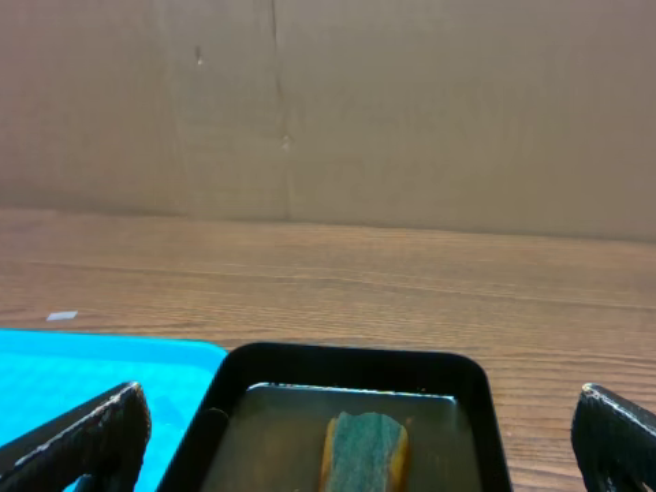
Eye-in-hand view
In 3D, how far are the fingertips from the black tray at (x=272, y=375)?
10.4 in.
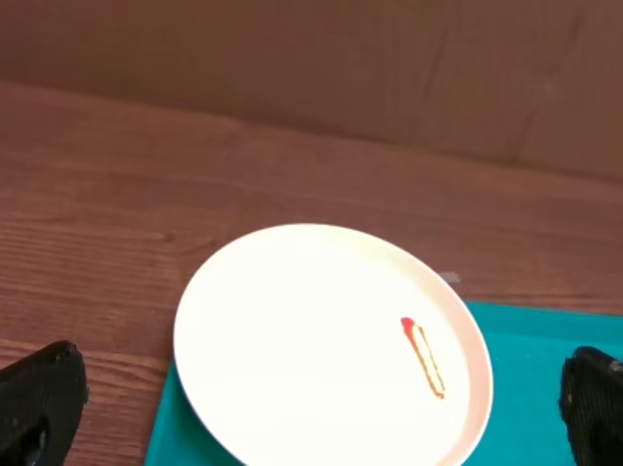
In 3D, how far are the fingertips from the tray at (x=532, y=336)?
12.4 in.
